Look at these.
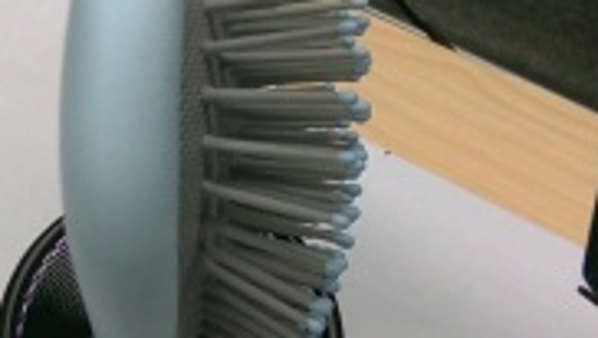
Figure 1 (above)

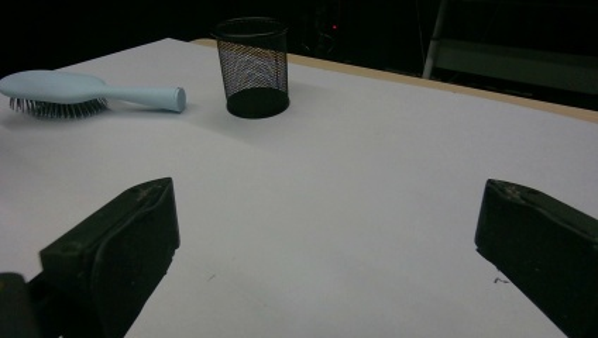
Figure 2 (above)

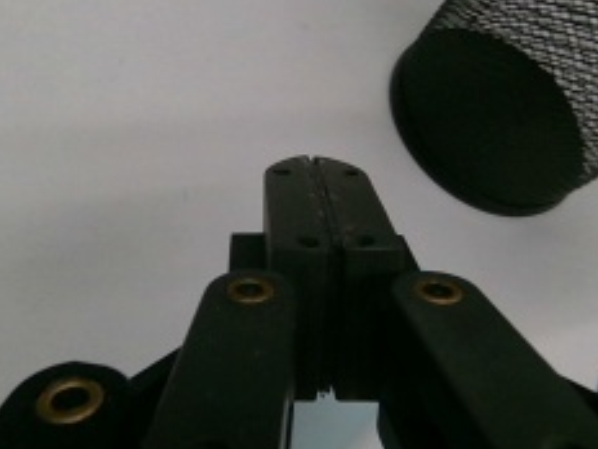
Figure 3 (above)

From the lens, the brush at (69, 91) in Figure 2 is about 363 millimeters away.
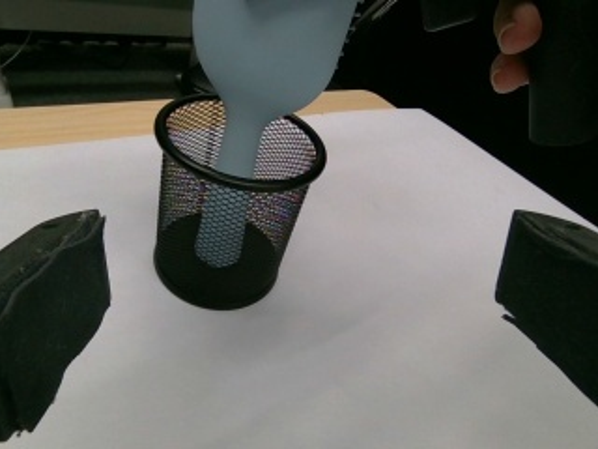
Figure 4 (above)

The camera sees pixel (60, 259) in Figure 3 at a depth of 148 millimeters.
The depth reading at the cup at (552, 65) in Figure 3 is 149 millimeters.
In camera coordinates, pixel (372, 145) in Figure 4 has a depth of 463 millimeters.
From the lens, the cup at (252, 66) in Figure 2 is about 339 millimeters away.
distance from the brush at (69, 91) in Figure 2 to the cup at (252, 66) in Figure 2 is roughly 225 millimeters
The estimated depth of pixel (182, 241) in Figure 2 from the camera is 229 millimeters.
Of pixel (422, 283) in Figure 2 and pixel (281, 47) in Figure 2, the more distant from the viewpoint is pixel (281, 47) in Figure 2.
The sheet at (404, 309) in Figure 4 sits 288 millimeters from the camera.
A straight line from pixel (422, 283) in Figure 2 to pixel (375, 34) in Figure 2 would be 1808 millimeters long.
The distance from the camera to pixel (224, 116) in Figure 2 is 383 millimeters.
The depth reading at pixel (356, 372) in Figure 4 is 238 millimeters.
